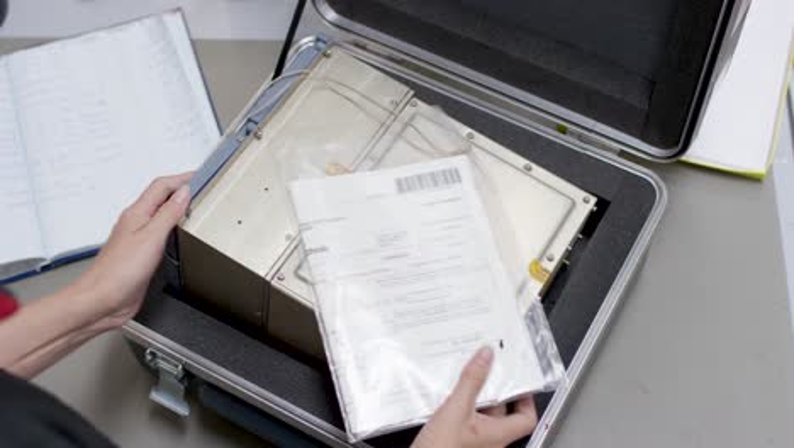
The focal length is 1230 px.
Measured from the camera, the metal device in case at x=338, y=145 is 108.1 centimeters away.
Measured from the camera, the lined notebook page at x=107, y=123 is 126.9 centimeters away.
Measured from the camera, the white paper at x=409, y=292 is 100.9 centimeters away.
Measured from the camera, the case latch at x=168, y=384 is 110.6 centimeters away.
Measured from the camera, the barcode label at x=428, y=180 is 105.6 centimeters away.
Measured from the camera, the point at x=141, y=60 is 130.6 centimeters away.
